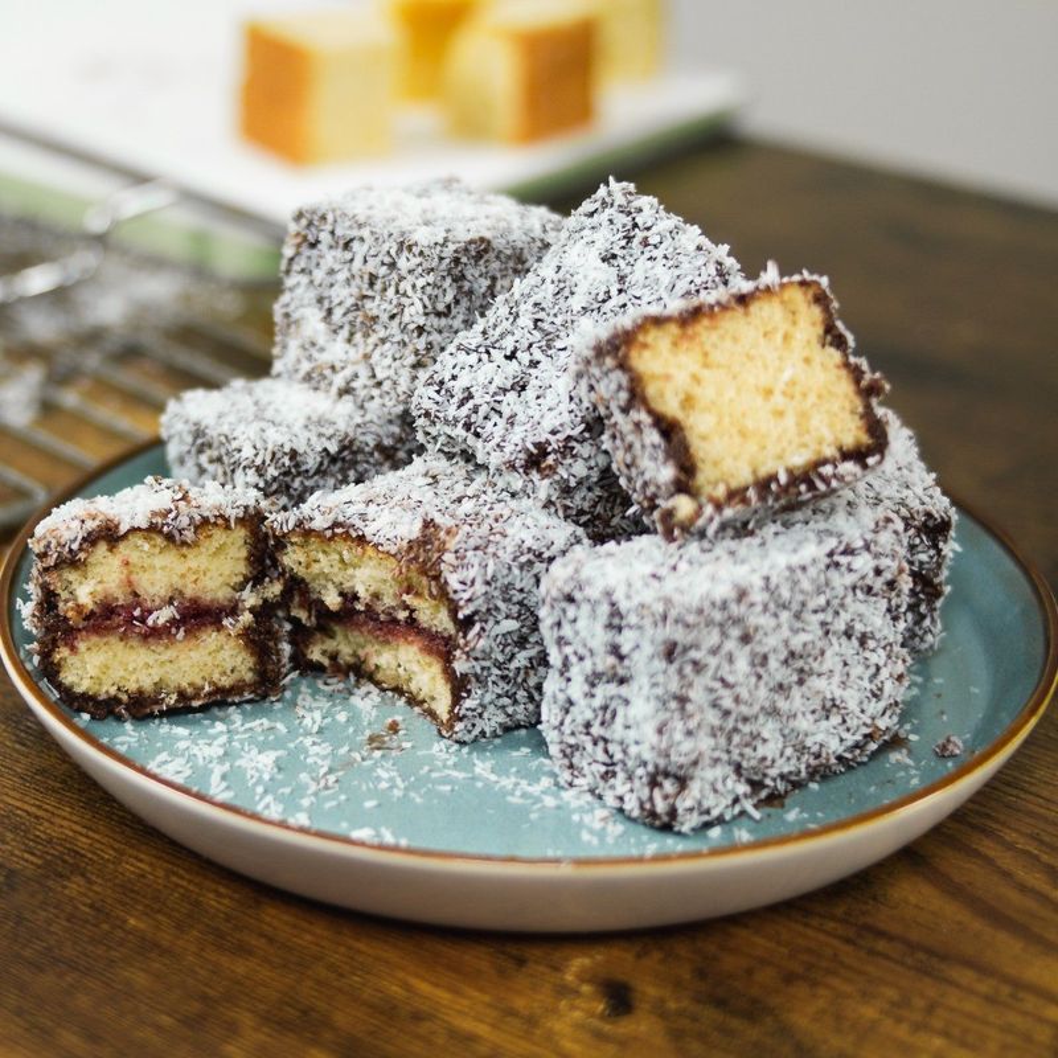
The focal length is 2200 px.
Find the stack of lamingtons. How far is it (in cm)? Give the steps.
Position in the image: (530, 505)
Opposite edges: (54, 512), (947, 525)
Apparent size = √((947 - 54)² + (525 - 512)²) = 893 px
Actual size ≈ 17.2 cm
Distance = focal length · actual size / apparent size = 2200 · 17.2 / 893 = 42.4 cm
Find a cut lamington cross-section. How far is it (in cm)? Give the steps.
Position in the image: (425, 593)
Opposite edges: (300, 508), (544, 669)
Apparent size = √((544 - 300)² + (669 - 508)²) = 292 px
Actual size ≈ 5.7 cm
Distance = focal length · actual size / apparent size = 2200 · 5.7 / 292 = 42.9 cm
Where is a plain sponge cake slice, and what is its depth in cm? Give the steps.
Position in the image: (734, 402)
Opposite edges: (602, 418), (882, 386)
Apparent size = √((882 - 602)² + (418 - 386)²) = 282 px
Actual size ≈ 5.2 cm
Distance = focal length · actual size / apparent size = 2200 · 5.2 / 282 = 40.6 cm
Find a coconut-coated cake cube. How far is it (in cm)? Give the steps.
Position in the image: (724, 664)
Opposite edges: (541, 720), (903, 609)
Apparent size = √((903 - 541)² + (720 - 609)²) = 379 px
Actual size ≈ 6.8 cm
Distance = focal length · actual size / apparent size = 2200 · 6.8 / 379 = 39.5 cm
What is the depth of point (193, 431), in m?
0.47
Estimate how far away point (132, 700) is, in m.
0.43
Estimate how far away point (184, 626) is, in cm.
43.4
